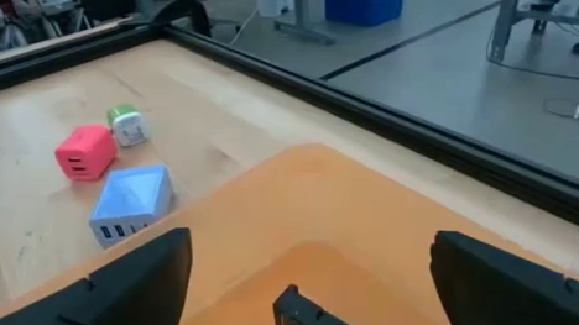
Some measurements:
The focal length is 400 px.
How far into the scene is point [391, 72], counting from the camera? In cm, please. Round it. 249
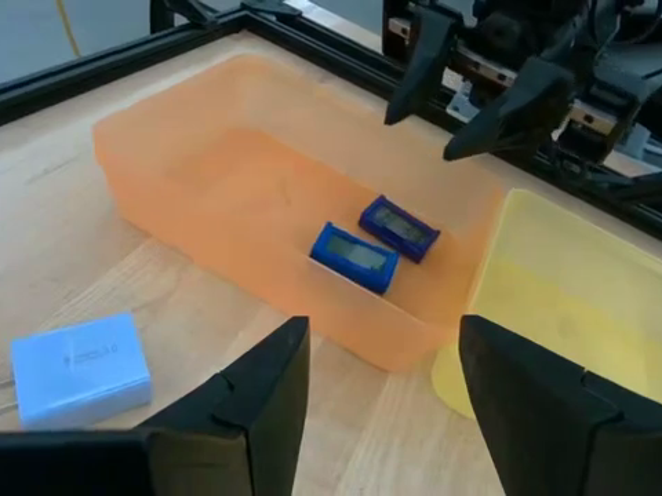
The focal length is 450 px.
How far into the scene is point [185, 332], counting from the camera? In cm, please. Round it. 27
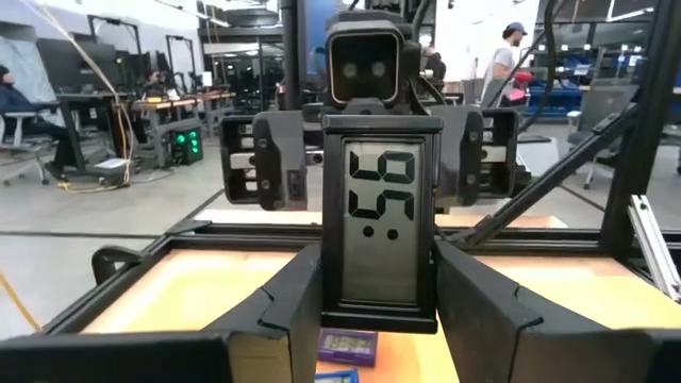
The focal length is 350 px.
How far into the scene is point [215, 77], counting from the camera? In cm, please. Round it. 554
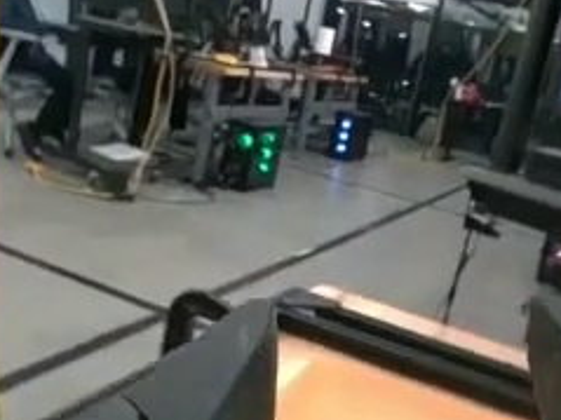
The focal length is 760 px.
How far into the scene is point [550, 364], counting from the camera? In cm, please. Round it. 10
